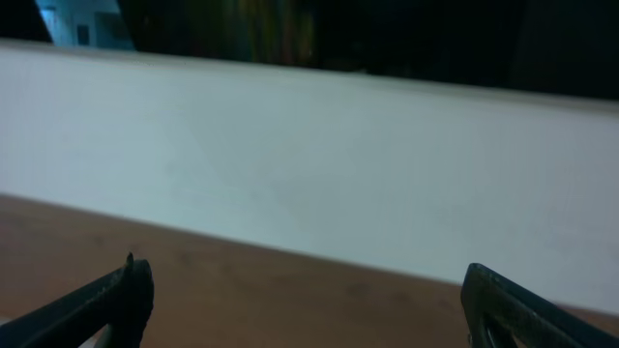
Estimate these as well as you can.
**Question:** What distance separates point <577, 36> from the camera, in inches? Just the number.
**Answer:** 22.0

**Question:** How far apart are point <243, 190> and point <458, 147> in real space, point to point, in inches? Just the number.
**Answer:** 16.7

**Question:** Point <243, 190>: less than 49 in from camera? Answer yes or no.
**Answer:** Yes.

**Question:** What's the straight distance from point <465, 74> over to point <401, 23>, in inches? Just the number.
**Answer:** 6.2

